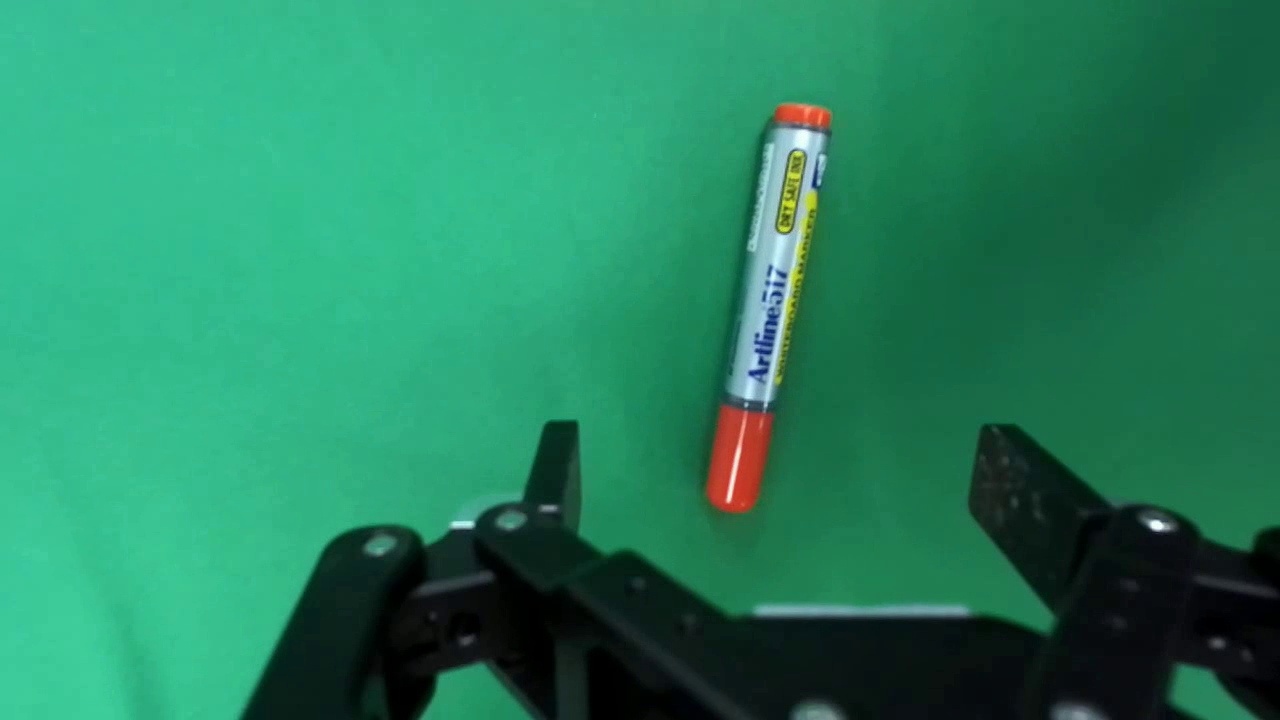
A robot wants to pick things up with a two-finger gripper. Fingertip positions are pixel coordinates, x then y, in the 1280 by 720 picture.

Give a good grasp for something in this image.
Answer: [[699, 308], [823, 325]]

